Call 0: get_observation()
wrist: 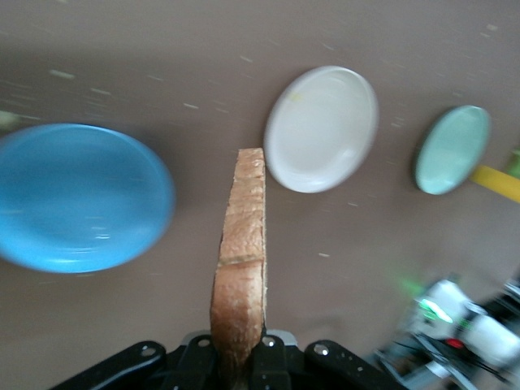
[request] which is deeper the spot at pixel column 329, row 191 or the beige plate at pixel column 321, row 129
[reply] The spot at pixel column 329, row 191
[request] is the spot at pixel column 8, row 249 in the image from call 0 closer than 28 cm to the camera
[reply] No
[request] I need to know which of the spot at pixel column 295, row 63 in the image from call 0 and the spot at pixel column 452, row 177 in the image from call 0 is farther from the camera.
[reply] The spot at pixel column 452, row 177 in the image from call 0
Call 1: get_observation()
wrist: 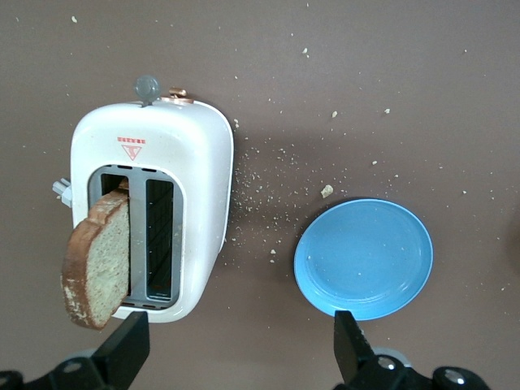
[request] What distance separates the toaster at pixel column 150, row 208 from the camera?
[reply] ~30.0 cm
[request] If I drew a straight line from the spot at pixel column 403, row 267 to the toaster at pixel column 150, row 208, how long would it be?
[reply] ~37.3 cm
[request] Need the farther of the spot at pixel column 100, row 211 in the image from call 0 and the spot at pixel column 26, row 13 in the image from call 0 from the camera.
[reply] The spot at pixel column 100, row 211 in the image from call 0
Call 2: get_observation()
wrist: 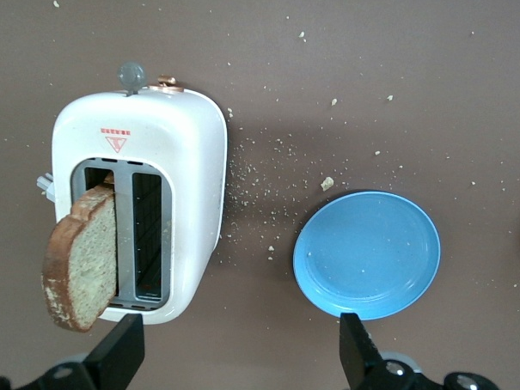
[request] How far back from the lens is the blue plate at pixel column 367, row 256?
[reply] ~47.0 cm
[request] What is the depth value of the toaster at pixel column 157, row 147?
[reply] ~27.1 cm
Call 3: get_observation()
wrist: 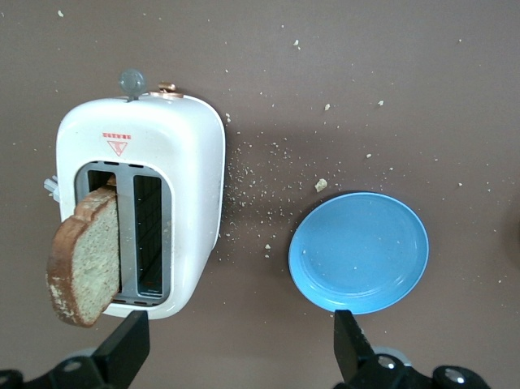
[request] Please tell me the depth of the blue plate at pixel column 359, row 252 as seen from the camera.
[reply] ~46.8 cm
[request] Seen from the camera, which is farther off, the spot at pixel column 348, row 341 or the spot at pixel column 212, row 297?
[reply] The spot at pixel column 212, row 297
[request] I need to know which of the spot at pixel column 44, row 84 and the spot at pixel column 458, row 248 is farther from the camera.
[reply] The spot at pixel column 458, row 248
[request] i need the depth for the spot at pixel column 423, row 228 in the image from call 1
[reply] ~43.2 cm
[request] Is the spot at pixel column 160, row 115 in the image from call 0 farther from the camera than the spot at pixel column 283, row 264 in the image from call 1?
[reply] No
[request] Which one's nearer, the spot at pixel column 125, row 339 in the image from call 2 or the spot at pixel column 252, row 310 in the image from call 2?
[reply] The spot at pixel column 125, row 339 in the image from call 2
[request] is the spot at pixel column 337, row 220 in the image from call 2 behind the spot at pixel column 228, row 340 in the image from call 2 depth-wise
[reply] No
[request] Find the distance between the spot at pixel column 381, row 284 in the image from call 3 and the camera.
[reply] ~48.1 cm
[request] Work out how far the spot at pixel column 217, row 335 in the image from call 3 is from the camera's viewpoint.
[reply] ~53.7 cm
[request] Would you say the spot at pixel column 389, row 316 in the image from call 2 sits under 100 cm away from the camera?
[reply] Yes
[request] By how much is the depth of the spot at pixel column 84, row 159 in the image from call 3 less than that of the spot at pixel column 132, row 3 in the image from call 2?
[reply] 11.2 cm
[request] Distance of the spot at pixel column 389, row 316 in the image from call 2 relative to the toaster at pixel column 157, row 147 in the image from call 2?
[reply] ~43.5 cm
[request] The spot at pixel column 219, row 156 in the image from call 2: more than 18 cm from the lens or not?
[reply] Yes
